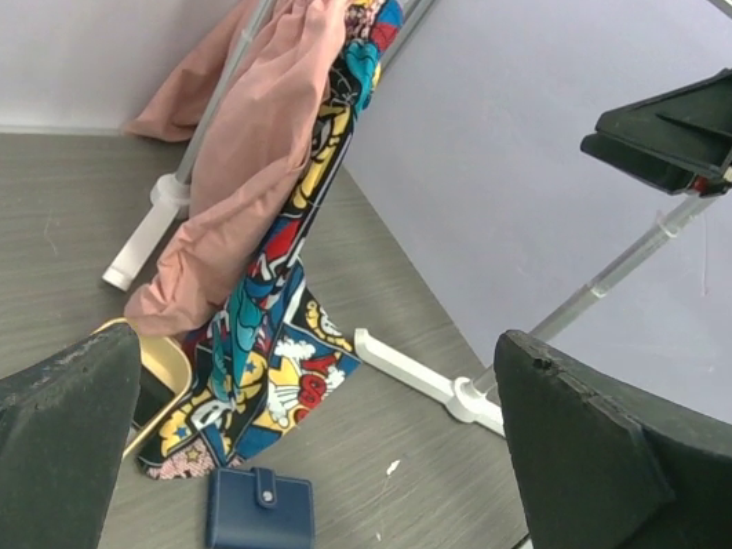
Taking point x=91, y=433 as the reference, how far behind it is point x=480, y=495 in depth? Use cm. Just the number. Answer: 65.2
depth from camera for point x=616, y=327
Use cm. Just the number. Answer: 84.4
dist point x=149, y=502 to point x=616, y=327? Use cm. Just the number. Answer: 64.0
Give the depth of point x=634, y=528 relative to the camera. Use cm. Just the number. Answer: 8.5
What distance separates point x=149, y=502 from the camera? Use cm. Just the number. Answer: 52.4
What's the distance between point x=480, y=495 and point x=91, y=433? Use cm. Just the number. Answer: 72.6
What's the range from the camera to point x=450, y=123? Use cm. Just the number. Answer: 95.7
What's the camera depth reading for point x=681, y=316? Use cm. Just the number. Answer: 79.0
